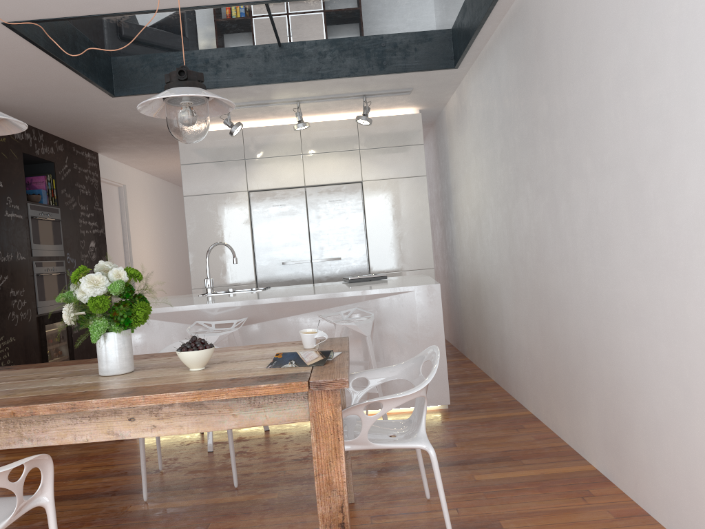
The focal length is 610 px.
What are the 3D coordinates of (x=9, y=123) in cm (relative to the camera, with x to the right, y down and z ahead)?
(-140, -58, 249)

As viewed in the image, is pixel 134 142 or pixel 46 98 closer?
pixel 46 98

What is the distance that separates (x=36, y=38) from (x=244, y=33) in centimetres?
146

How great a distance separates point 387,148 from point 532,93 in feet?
8.87

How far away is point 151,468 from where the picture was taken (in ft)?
11.4

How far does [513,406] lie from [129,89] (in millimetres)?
3707

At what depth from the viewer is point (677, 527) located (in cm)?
219

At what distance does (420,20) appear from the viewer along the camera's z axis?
454 centimetres

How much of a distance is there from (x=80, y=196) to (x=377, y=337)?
3.92 metres

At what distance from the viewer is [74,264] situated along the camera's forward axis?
6.07 metres

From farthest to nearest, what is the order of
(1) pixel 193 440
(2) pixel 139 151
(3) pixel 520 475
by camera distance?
(2) pixel 139 151, (1) pixel 193 440, (3) pixel 520 475

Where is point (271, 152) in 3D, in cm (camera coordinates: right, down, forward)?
(-79, -110, 599)

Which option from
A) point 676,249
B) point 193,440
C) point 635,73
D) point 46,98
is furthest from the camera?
point 46,98

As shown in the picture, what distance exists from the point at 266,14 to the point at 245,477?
300cm

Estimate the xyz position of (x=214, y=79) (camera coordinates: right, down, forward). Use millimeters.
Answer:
(-1076, -1440, 4758)

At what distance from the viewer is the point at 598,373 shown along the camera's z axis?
279 cm

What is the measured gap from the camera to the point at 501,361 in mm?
4639

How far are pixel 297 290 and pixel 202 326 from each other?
0.72 metres

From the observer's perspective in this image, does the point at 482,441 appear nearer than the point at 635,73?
No

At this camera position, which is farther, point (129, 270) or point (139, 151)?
point (139, 151)

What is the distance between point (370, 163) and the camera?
600 centimetres

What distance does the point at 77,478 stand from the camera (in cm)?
342

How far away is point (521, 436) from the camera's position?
349 cm
